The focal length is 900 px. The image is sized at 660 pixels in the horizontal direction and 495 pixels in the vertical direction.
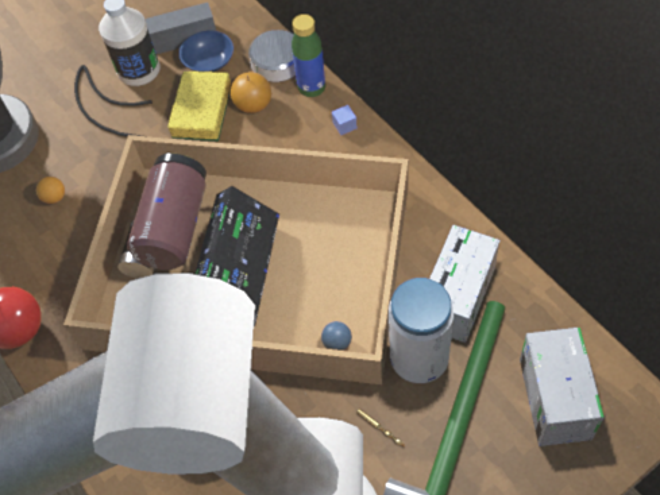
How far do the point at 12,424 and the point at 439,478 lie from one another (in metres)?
0.530

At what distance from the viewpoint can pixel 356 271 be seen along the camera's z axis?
48.47 inches

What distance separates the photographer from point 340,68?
1884 mm

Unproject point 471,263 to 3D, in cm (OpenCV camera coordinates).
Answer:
(18.0, 2.1, 114.5)

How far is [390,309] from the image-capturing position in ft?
3.452

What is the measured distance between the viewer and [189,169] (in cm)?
120.6

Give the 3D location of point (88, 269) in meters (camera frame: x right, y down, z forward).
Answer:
(-0.314, 0.028, 1.179)

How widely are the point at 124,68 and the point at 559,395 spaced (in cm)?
81.8

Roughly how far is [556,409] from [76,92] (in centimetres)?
88.1

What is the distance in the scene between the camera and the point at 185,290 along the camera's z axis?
2.150 ft

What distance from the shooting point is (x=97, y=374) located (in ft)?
2.196

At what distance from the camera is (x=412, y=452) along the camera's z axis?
1.102 metres

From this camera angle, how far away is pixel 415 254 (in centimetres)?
124.2

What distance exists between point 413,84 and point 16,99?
689mm

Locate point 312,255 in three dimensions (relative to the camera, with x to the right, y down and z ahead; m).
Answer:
(-0.024, 0.011, 1.249)

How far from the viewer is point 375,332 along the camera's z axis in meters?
1.183

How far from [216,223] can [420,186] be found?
0.303m
